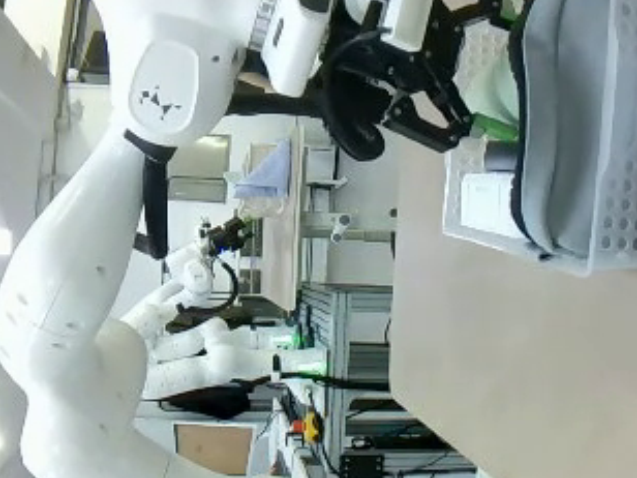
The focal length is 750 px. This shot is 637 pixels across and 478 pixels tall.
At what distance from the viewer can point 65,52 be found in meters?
5.47

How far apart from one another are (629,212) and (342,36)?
0.753 feet

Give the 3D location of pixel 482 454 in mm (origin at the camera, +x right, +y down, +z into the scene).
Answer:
(171, 227, 748)

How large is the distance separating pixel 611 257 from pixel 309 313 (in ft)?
7.79

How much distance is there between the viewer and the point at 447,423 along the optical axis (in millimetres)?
871

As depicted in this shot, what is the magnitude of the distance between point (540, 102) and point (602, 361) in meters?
0.21

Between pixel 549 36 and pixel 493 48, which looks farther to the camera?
pixel 493 48

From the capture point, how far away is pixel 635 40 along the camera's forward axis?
1.340ft

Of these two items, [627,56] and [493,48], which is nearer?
[627,56]

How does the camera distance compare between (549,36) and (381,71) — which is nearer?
(549,36)

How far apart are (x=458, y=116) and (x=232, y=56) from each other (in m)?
0.17

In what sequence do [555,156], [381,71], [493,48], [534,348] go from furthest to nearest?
1. [493,48]
2. [534,348]
3. [381,71]
4. [555,156]

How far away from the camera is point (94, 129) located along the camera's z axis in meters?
5.57

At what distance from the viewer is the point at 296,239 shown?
2.33m

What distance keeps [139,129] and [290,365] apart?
205.0 centimetres

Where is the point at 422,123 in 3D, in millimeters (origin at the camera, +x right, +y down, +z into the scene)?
(78, -88, 557)

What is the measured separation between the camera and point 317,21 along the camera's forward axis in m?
0.47

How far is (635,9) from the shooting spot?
0.41 metres

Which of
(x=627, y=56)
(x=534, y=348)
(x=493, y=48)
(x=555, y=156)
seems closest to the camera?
(x=627, y=56)

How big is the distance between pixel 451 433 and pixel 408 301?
25.7 centimetres

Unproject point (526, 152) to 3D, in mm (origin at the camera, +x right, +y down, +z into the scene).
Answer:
(126, -54, 443)

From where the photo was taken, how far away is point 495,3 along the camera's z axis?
57.1 cm

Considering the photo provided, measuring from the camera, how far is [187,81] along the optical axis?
0.52 meters
